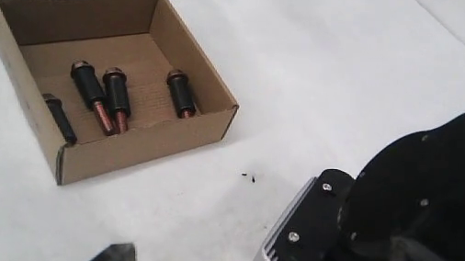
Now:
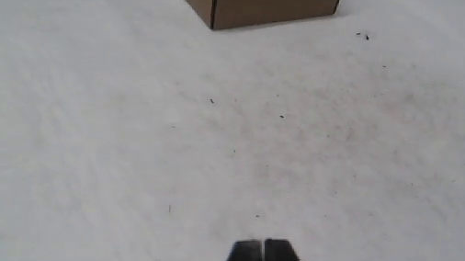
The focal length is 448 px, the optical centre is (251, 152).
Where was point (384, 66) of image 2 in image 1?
[264, 227]
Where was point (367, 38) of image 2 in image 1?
[253, 180]
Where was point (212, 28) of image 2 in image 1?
[60, 183]
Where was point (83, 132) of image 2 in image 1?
out of view
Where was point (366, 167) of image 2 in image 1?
out of view
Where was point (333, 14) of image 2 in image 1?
[221, 140]
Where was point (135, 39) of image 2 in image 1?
out of view
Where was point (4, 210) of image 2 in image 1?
out of view
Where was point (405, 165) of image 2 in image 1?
out of view
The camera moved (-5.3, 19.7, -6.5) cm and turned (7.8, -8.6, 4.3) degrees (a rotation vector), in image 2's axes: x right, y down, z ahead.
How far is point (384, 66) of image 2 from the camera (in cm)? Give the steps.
In image 1: (264, 227)
Lens distortion: small
Corrected for the turn = (264, 227) rotated by (-7.8, 8.6, -4.3) degrees = (342, 290)
Disparity in y = 290 - 66 = 224 px
Pixels from centre = 290 - 152 = 138 px
Depth = (focal length · move down - pixels from centre · move ahead) / disparity = (448 · 19.7 - 138 · (-6.5)) / 224 = (8825.6 - (-897)) / 224 = 9722.6 / 224 = 43.4 cm
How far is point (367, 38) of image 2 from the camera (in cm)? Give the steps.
In image 1: (253, 180)
Lens distortion: small
Corrected for the turn = (253, 180) rotated by (-7.8, 8.6, -4.3) degrees = (326, 240)
Disparity in y = 240 - 38 = 202 px
Pixels from centre = 240 - 152 = 88 px
Depth = (focal length · move down - pixels from centre · move ahead) / disparity = (448 · 19.7 - 88 · (-6.5)) / 202 = (8825.6 - (-572)) / 202 = 9397.6 / 202 = 46.5 cm
